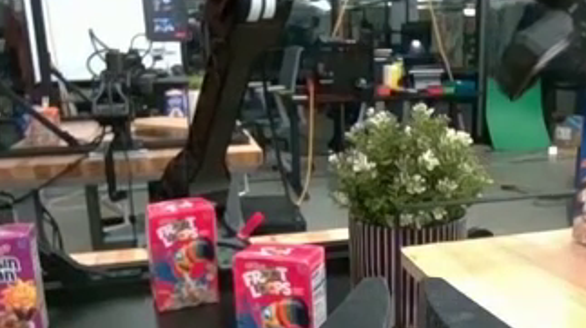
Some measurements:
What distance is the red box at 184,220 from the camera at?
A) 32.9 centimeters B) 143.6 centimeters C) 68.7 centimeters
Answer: C) 68.7 centimeters
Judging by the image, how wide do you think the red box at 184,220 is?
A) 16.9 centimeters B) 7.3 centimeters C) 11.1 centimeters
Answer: B) 7.3 centimeters
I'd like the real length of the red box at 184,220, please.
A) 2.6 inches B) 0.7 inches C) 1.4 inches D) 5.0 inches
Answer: D) 5.0 inches
